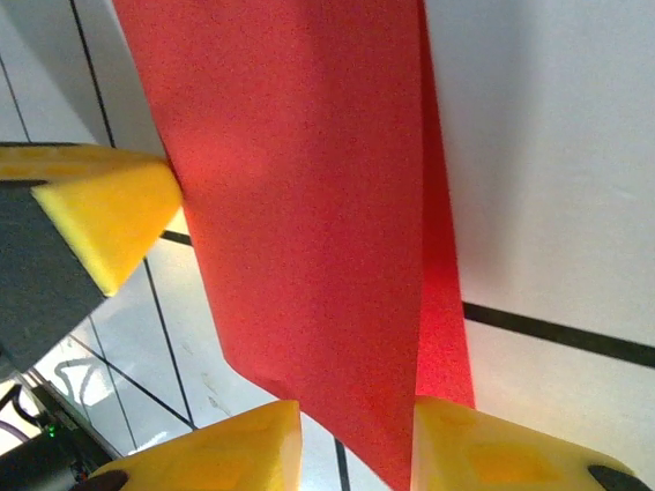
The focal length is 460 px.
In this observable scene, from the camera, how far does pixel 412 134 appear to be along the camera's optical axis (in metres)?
0.083

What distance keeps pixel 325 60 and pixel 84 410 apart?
398 millimetres

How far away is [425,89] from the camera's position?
79mm

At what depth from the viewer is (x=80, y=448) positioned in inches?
16.17

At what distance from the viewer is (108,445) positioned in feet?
1.208

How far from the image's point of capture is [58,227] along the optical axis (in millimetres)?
117

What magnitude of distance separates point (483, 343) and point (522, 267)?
19 mm

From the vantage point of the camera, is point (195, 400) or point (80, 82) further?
point (195, 400)

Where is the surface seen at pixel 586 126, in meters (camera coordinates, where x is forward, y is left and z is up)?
(0.064, -0.037, 0.017)

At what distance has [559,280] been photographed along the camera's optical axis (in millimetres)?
74

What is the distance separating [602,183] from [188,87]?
104mm

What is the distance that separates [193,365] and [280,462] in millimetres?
130

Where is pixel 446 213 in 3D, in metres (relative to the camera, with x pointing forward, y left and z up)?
(0.083, -0.022, 0.006)

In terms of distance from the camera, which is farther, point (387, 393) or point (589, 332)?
point (387, 393)

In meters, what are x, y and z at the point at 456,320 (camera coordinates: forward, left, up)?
(0.089, -0.026, -0.015)

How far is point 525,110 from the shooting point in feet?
0.226

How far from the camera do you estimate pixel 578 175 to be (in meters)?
0.067

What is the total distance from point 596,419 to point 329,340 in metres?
0.061

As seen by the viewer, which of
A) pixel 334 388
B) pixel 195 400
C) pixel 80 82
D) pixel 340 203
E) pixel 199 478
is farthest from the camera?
pixel 195 400

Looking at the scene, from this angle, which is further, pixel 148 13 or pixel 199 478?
pixel 148 13

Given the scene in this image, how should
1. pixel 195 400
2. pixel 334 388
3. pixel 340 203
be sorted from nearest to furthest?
pixel 340 203 → pixel 334 388 → pixel 195 400

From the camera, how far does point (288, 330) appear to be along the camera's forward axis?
12.9 cm
